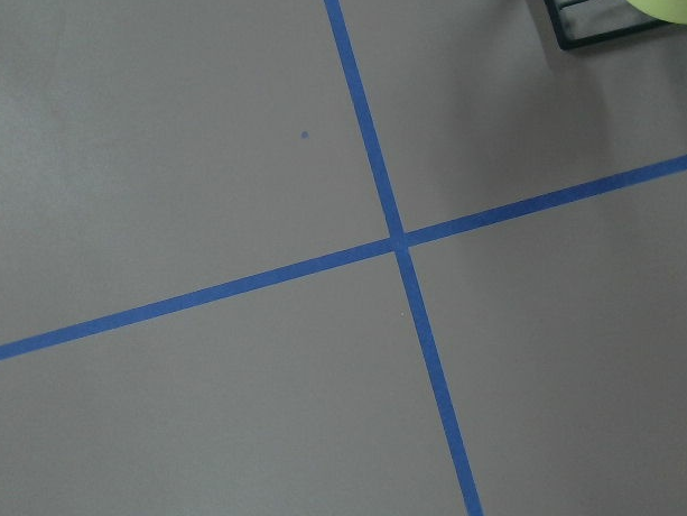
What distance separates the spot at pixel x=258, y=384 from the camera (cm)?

36.8 cm from the camera.

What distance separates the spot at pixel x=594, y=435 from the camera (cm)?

35.4 cm from the camera.

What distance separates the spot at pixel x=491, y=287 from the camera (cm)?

36.0 cm from the camera.

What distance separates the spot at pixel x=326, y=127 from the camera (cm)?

37.0 cm from the camera.

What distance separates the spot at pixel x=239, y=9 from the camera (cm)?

37.6 cm from the camera.

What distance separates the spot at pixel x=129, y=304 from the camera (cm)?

37.5 cm from the camera.

